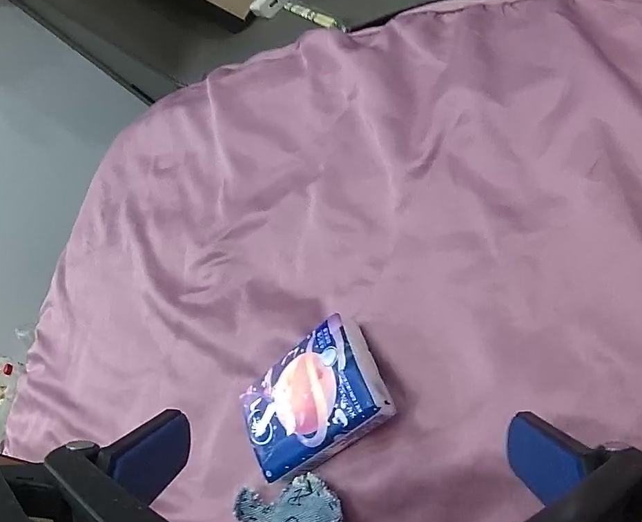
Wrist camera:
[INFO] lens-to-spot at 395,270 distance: 0.25 m.
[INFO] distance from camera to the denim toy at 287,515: 0.21 m.
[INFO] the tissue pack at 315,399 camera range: 0.22 m.
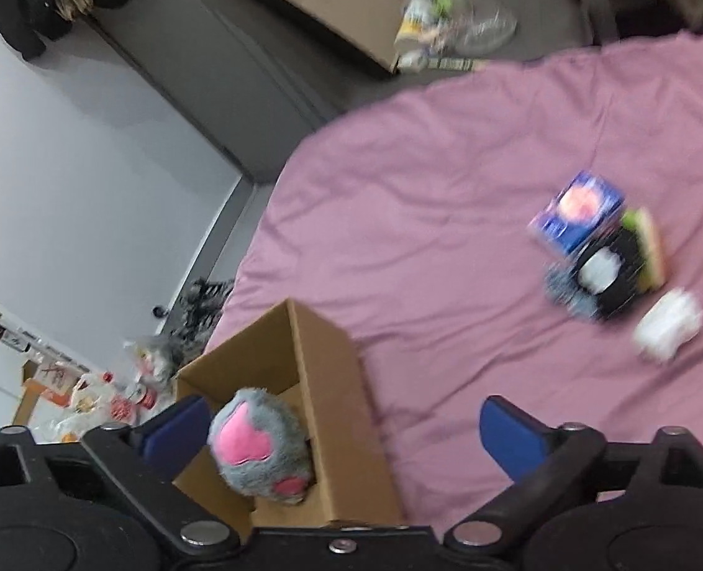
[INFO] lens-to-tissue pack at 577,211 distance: 0.35 m.
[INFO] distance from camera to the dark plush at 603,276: 0.29 m.
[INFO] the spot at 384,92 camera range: 0.77 m.
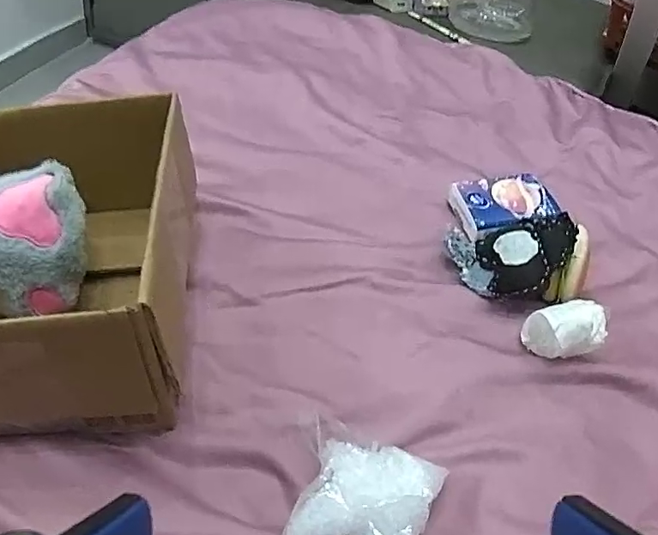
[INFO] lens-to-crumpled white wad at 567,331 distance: 0.34 m.
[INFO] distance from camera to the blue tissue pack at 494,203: 0.46 m.
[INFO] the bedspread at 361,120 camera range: 0.56 m.
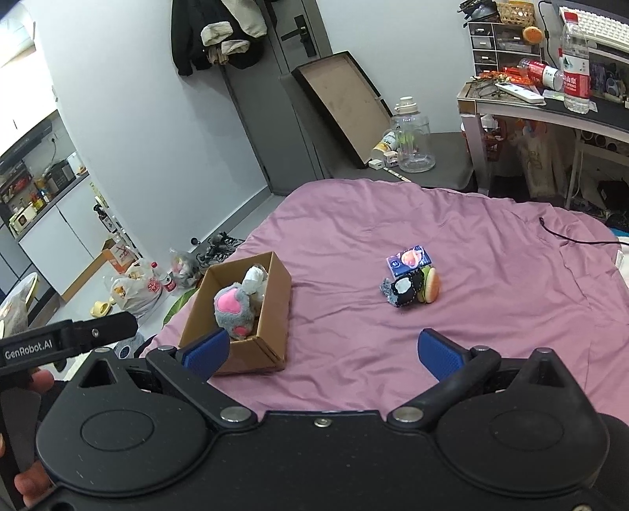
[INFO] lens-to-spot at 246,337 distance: 0.52 m.
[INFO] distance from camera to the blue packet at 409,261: 0.52 m.
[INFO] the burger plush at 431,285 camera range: 0.44 m.
